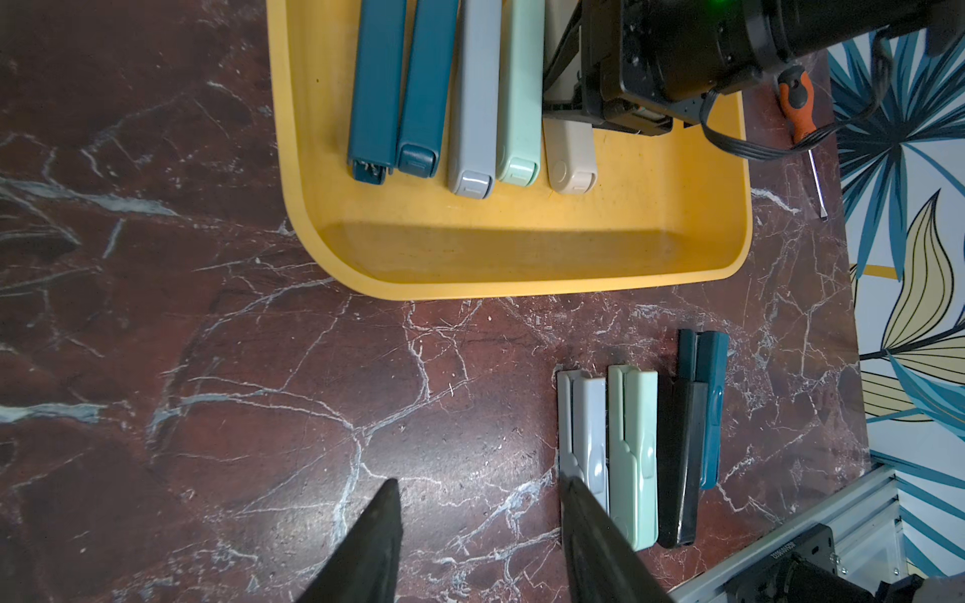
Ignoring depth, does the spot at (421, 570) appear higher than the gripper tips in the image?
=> No.
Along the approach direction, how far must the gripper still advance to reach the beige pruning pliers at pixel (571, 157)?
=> 21.5 cm more.
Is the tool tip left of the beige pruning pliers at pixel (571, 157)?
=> Yes
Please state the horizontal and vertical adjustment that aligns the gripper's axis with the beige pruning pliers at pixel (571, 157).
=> Move 7.0 cm right and 6.3 cm up.
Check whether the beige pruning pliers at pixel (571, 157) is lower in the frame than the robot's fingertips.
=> No.
